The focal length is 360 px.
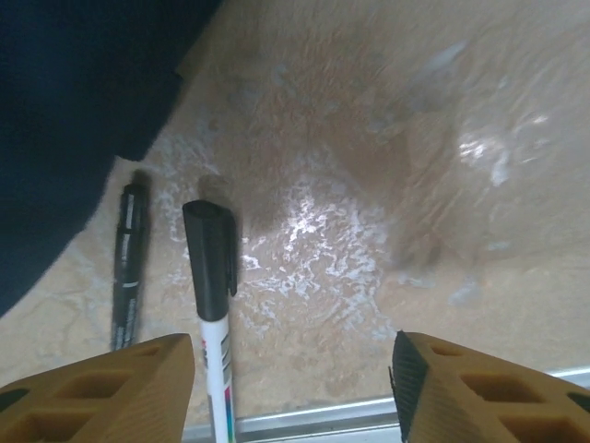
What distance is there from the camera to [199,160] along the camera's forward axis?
0.342 ft

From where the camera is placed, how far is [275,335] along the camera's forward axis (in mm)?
134

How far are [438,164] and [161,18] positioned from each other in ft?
0.248

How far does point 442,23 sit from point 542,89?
1.10 inches

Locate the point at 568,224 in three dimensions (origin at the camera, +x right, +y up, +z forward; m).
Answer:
(0.074, -0.001, 0.097)

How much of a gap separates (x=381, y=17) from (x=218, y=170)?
0.058m

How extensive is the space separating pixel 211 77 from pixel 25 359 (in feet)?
0.533

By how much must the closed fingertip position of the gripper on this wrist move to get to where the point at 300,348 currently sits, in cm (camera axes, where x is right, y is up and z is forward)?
(0.0, -1.3, 4.2)

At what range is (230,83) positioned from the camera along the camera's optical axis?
0.302 feet

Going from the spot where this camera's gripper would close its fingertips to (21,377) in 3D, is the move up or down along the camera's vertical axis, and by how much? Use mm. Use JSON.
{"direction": "down", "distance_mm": 40}

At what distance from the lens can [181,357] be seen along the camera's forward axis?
8.6 cm

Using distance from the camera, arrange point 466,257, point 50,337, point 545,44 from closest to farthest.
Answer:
point 545,44
point 466,257
point 50,337

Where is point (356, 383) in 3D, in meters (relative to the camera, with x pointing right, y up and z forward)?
(0.023, -0.064, 0.140)

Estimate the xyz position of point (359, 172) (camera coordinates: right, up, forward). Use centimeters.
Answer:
(1.7, 1.3, 9.9)

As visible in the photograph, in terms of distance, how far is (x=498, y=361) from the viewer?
0.075 metres

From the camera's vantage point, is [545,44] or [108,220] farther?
[108,220]

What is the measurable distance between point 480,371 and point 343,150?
6.0 cm

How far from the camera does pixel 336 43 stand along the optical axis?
0.276 ft

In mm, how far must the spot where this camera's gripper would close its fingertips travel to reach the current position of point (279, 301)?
34

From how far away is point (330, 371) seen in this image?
139 mm

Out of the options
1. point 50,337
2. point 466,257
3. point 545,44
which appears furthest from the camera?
point 50,337

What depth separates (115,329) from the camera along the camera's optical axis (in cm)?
13.1

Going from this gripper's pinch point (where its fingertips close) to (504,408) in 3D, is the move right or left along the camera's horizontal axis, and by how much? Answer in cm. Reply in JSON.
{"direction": "right", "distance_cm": 3.4}

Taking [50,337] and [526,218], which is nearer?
[526,218]

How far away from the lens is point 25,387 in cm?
6.5

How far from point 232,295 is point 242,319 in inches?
0.52

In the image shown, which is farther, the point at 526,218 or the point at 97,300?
the point at 97,300
